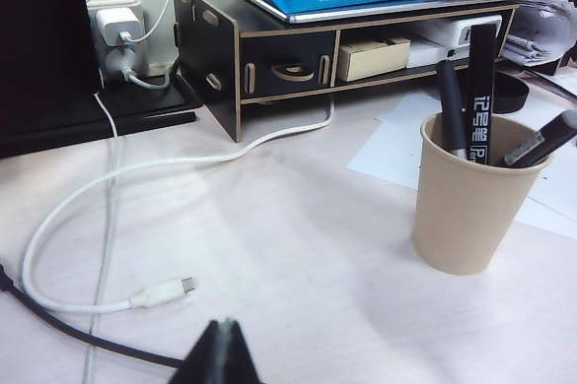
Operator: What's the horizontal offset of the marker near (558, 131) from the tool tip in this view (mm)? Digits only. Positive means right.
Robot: 155
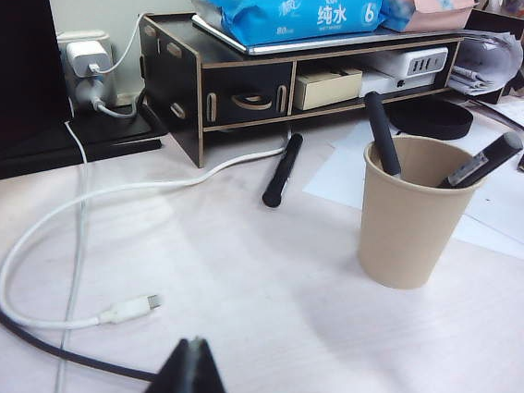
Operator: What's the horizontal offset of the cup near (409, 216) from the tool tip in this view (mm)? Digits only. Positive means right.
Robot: 118
